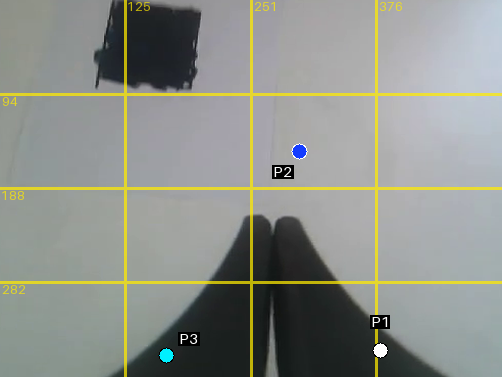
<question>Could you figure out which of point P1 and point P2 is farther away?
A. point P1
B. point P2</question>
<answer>B</answer>
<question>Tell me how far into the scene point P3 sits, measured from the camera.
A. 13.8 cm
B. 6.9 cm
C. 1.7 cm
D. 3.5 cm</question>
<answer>B</answer>
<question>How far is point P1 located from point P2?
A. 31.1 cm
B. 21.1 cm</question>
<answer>A</answer>
